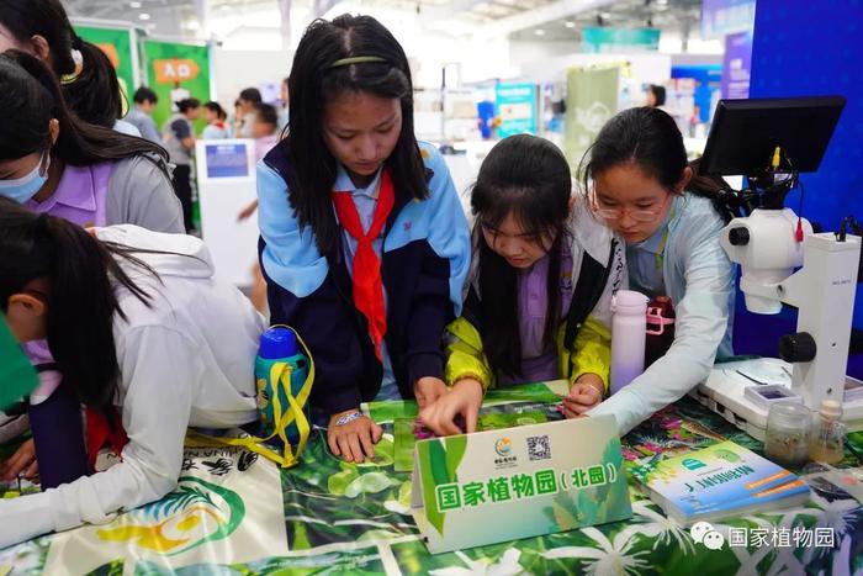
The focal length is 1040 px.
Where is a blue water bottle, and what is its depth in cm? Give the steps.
Position in the image: (266, 384)
Edge pixels: (280, 327), (287, 439)
Size in the image = √((287 − 280)² + (439 − 327)²) = 112 px
Physical size ≈ 19.9 cm
Distance = focal length × physical size / size in the image = 1040 × 19.9 / 112 = 184.8 cm
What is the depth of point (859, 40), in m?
2.180
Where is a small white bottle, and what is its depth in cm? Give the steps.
Position in the image: (628, 337)
Edge pixels: (621, 387), (631, 290)
Size in the image = √((631 − 621)² + (387 − 290)²) = 98 px
Physical size ≈ 18.4 cm
Distance = focal length × physical size / size in the image = 1040 × 18.4 / 98 = 195.3 cm
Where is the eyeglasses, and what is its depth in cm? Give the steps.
Position in the image: (625, 211)
Edge pixels: (592, 207), (661, 212)
Size in the image = √((661 − 592)² + (212 − 207)²) = 69 px
Physical size ≈ 13.2 cm
Distance = focal length × physical size / size in the image = 1040 × 13.2 / 69 = 199.0 cm
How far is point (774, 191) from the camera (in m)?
1.863
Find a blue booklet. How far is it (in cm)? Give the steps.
Position in the image: (721, 484)
Edge pixels: (644, 484), (806, 485)
Size in the image = √((806 − 644)² + (485 − 484)²) = 162 px
Physical size ≈ 25.8 cm
Distance = focal length × physical size / size in the image = 1040 × 25.8 / 162 = 165.6 cm
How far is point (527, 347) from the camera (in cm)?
213.4
